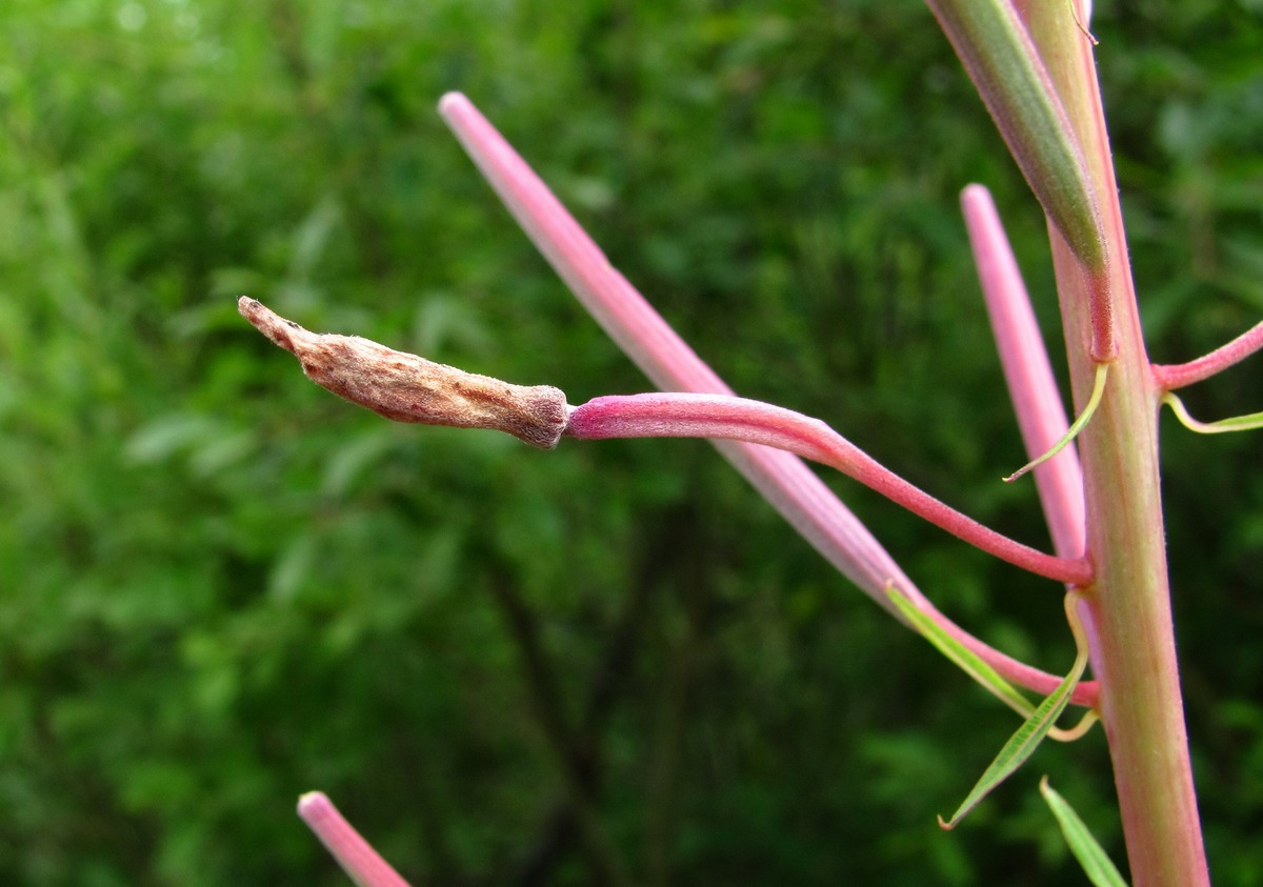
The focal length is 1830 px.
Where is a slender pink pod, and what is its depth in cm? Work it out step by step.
Position in the image: (696, 376)
Endpoints: (443, 98), (1090, 704)
Apparent span = sqrt((1090 - 443)^2 + (704 - 98)^2) = 886 px
Physical span ≈ 6.8 cm
Depth = focal length * physical span / apparent span = 1830 * 6.8 / 886 = 14.0 cm
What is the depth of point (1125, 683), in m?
0.130
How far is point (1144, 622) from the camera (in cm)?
12.9
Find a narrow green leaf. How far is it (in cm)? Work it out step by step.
Position in the image: (1029, 728)
Endpoints: (954, 826), (1078, 597)
Apparent span = sqrt((1078 - 954)^2 + (826 - 597)^2) = 260 px
Physical span ≈ 1.8 cm
Depth = focal length * physical span / apparent span = 1830 * 1.8 / 260 = 12.7 cm
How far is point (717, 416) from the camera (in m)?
0.123
